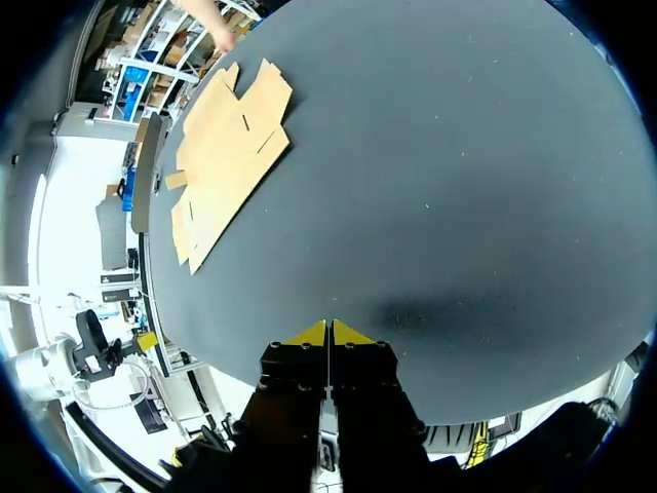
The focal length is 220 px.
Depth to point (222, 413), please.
It's roughly 211.9 cm from the lens.
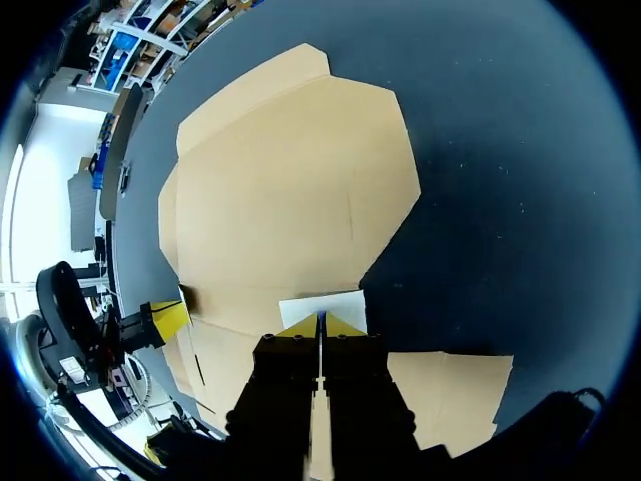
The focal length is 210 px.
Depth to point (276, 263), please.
It's roughly 12.9 cm from the lens.
